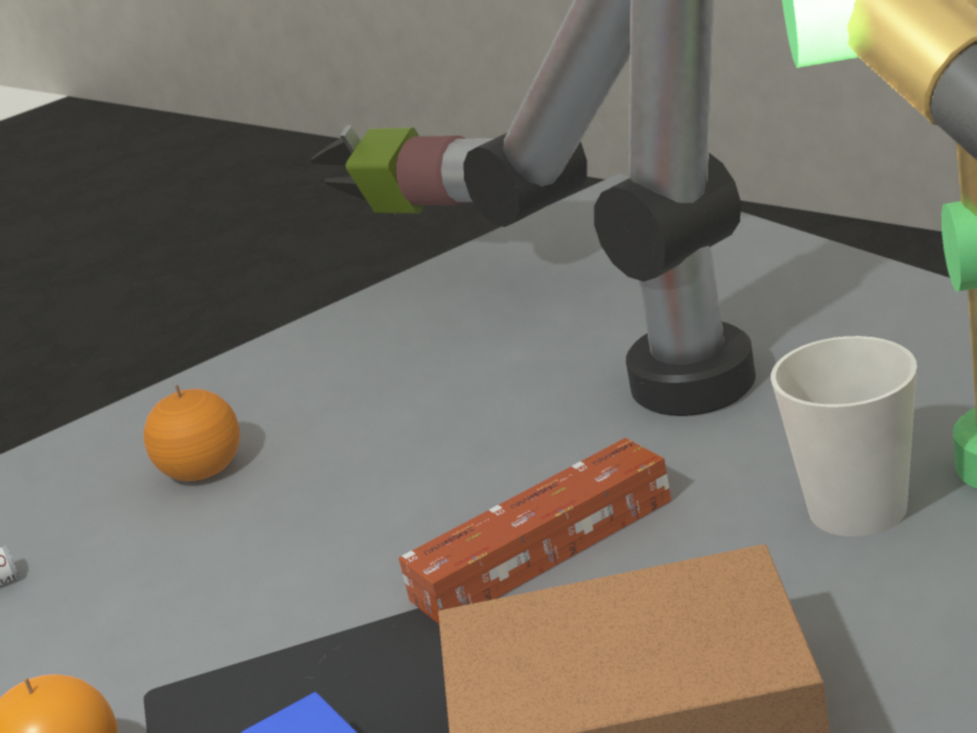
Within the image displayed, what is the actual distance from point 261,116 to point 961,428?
3799 millimetres

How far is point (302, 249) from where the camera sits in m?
3.889

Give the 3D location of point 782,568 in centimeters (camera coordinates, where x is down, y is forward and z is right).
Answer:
(12.8, 107.9, 18.6)

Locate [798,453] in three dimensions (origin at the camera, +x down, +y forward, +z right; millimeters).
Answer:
(55, 1083, 197)

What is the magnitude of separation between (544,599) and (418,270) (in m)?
0.661

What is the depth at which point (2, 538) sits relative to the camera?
1301 millimetres

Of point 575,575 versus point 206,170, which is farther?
point 206,170

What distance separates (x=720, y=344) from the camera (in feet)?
4.182

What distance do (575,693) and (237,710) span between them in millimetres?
254

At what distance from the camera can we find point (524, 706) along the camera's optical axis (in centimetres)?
90.5

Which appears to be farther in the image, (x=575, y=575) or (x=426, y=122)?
(x=426, y=122)

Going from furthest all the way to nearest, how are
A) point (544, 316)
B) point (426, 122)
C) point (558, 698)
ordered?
point (426, 122) > point (544, 316) > point (558, 698)

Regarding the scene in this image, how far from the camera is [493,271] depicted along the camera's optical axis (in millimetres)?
1566

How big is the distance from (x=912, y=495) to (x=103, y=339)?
276.6 centimetres

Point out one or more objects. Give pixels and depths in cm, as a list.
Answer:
- cup (849, 438): 104.9 cm

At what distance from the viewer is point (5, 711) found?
0.981m

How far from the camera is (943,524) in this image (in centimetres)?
108.8

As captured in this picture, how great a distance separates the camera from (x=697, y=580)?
97.5cm
